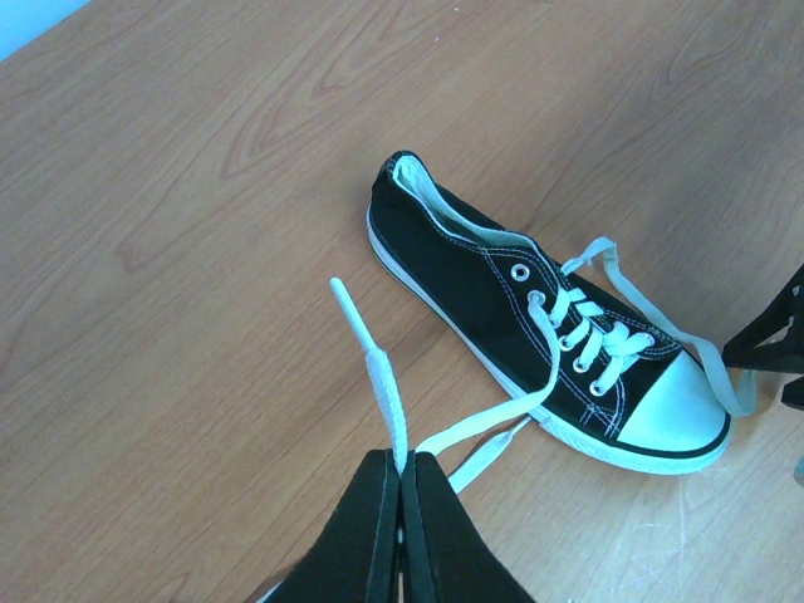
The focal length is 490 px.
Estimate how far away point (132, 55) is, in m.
0.378
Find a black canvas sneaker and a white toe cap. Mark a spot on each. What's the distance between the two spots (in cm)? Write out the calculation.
Black canvas sneaker: at (604, 376), depth ≈ 27.2 cm
White toe cap: at (680, 417), depth ≈ 27.2 cm
Difference across the image ≈ 4.8 cm
Depth difference = 27.2 - 27.2 = 0.0 cm
Straight-line distance = √(difference across the image² + depth difference²) = √(4.8² + 0.0²) = 4.8 cm
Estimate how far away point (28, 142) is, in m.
0.353
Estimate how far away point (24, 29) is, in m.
0.385
